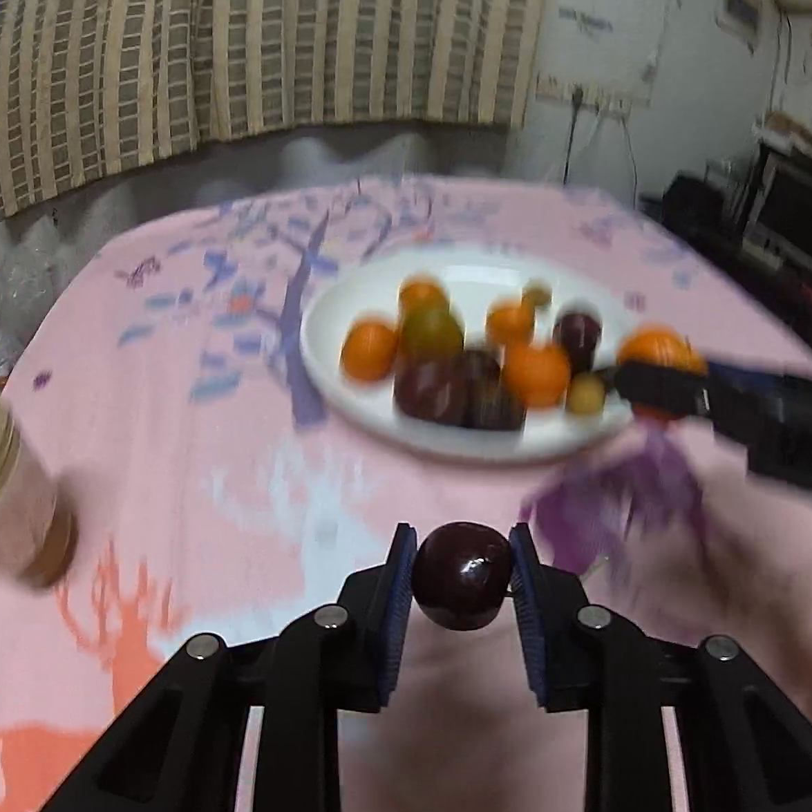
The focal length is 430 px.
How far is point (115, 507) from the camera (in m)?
0.191
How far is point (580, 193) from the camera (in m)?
0.687
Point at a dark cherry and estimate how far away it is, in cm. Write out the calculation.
Location: (464, 562)
Endpoints: (413, 564), (506, 587)
Span in the image = sqrt((506 - 413)^2 + (587 - 564)^2) = 96 px
Physical span ≈ 2.5 cm
Depth = focal length * physical span / span in the image = 430 * 2.5 / 96 = 11.2 cm
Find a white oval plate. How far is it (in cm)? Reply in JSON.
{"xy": [475, 276], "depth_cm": 38.3}
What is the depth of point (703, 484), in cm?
25.6
